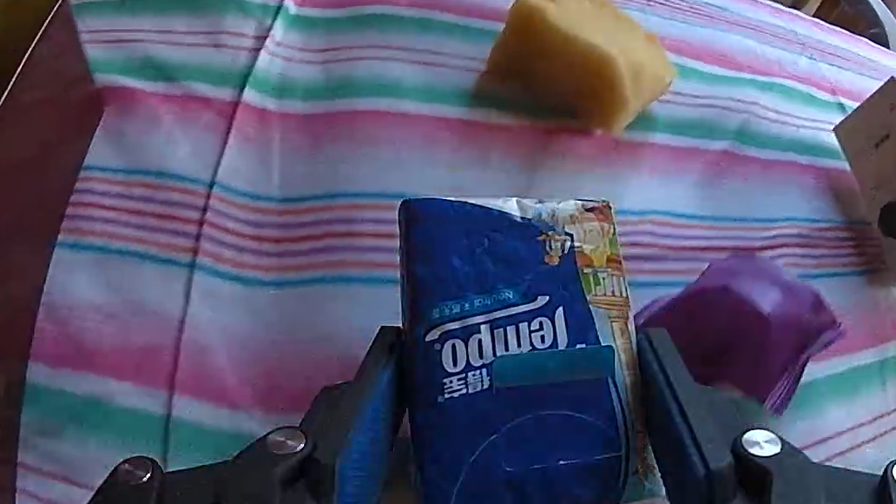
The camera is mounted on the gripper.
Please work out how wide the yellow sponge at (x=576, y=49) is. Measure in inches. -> I'd estimate 2.9 in.
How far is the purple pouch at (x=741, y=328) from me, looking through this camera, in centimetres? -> It's 14.4 cm away.
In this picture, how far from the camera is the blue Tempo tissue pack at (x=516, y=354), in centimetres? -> The camera is 9.8 cm from the blue Tempo tissue pack at (x=516, y=354).
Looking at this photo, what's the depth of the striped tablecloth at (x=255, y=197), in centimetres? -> That's 15.6 cm.
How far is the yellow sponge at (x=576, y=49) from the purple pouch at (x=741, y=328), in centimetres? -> roughly 11.8 cm
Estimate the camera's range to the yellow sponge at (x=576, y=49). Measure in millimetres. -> I'd say 199 mm.
